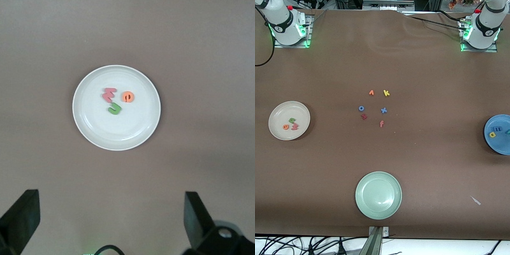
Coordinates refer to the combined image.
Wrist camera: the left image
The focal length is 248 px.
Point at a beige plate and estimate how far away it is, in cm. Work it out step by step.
Pixel: (96, 128)
Edges: (72, 108), (161, 108)
Size in the image = 161 - 72 = 89 px
True size ≈ 20.2 cm
Distance from the camera = focal length × true size / size in the image = 248 × 20.2 / 89 = 56.3 cm
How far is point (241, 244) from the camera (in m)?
0.100
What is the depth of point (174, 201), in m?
0.628
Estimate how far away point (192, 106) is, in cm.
57.3
